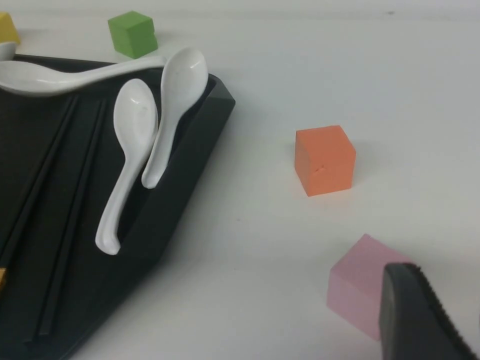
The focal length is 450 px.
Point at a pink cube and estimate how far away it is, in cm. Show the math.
Pixel: (357, 290)
Edges: (348, 321), (380, 242)
Apparent size = √((380 − 348)² + (321 − 242)²) = 85 px
Real size ≈ 4.9 cm
Depth = focal length × real size ÷ apparent size = 450 × 4.9 ÷ 85 = 25.9 cm
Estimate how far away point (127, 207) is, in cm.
33.4
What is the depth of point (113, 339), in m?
0.27
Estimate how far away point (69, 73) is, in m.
0.45
